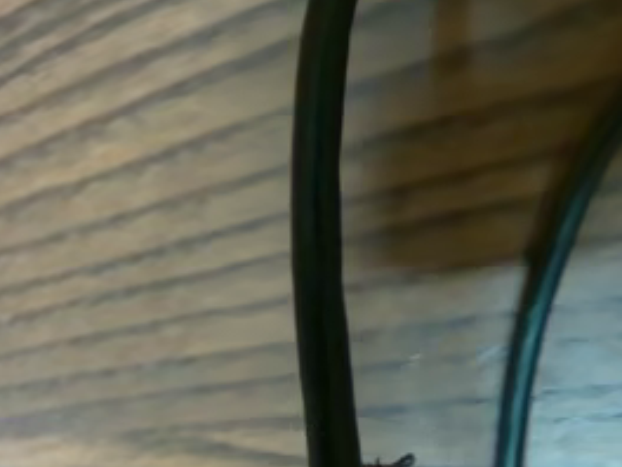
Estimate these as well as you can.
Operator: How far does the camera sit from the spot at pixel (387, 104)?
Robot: Its depth is about 112 mm.
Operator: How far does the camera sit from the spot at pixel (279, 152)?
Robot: Its depth is about 121 mm.
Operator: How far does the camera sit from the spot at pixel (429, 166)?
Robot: Its depth is about 113 mm.
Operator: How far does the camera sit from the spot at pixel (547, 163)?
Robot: Its depth is about 106 mm.
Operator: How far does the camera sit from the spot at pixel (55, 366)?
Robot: Its depth is about 153 mm.
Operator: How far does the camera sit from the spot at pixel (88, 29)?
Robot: Its depth is about 126 mm.
